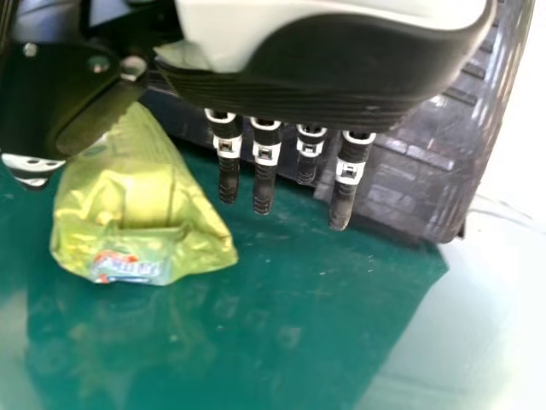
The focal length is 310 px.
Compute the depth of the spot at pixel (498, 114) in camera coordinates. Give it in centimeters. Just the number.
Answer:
16.5
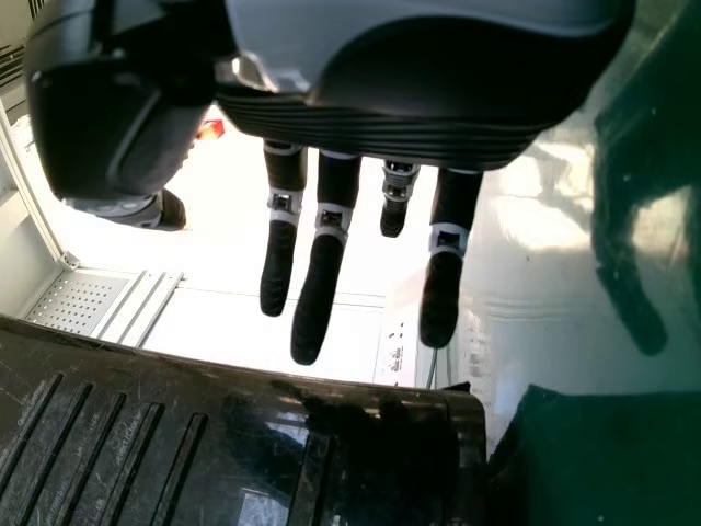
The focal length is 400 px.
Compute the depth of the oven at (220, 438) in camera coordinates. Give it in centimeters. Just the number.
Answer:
11.6
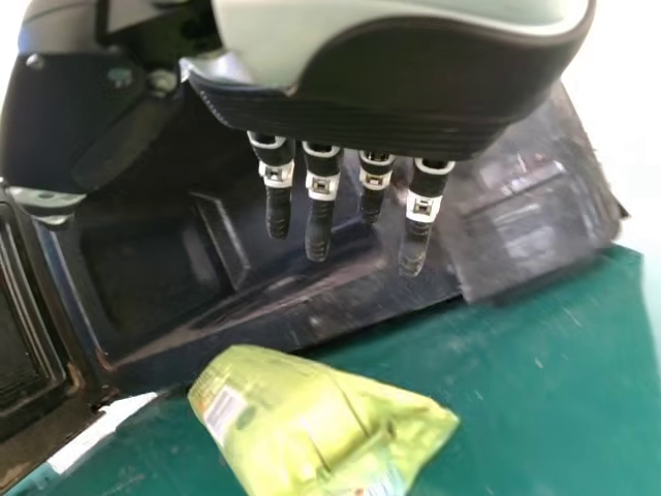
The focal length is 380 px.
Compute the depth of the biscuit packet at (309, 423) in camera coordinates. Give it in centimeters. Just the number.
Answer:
8.7
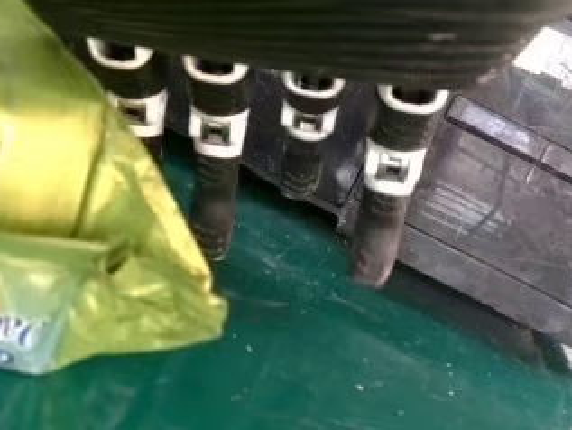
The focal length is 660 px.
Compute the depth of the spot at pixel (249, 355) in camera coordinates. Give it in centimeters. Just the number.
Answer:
14.3
